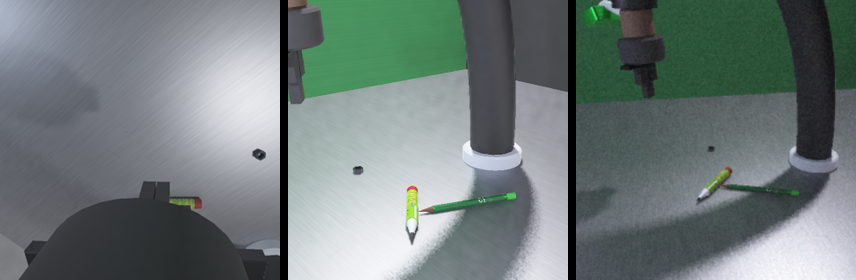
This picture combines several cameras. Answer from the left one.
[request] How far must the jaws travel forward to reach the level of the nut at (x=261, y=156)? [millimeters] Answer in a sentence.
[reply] Moving straight along its axis, the tool tip reaches the level of the nut at (x=261, y=156) after 148 mm.
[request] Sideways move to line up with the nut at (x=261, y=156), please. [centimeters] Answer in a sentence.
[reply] The sideways correction needed to align the end effector with the nut at (x=261, y=156) is 13.0 cm to the right.
